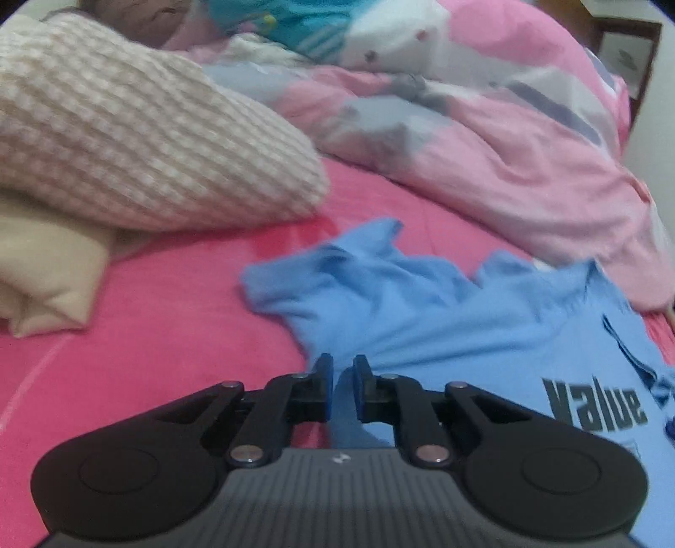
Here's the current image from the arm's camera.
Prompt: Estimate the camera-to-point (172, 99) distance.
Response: Close to 6.3 inches.

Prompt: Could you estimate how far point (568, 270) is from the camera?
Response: Point (568, 270) sits about 13.1 inches away.

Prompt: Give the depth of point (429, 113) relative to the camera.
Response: Close to 16.0 inches.

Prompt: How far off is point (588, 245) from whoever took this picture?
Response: The camera is 13.6 inches from point (588, 245).

